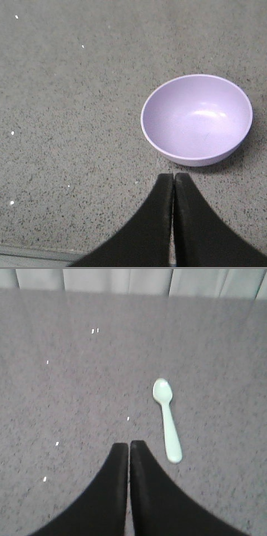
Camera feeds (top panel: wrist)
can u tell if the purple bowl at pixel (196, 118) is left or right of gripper right
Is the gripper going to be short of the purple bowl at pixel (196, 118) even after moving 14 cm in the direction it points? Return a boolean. true
